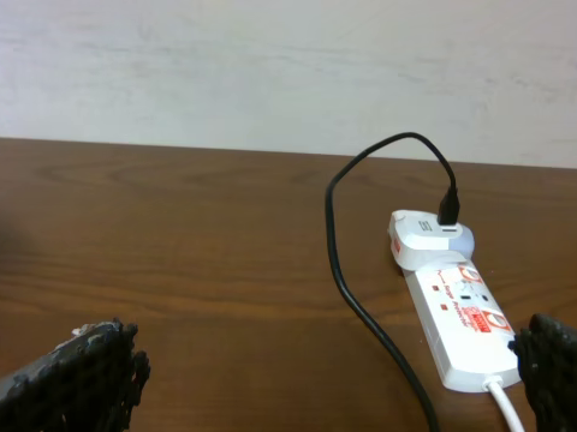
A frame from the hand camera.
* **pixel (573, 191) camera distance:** 0.54 m
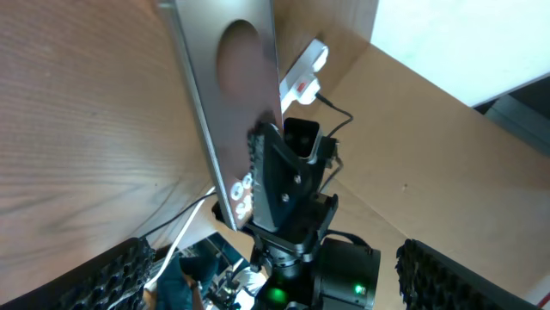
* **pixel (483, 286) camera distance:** 0.06 m
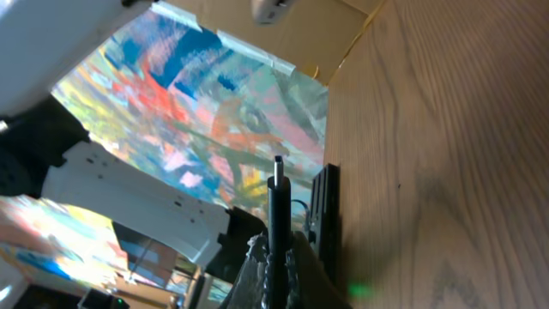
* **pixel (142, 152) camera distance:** 1.25 m
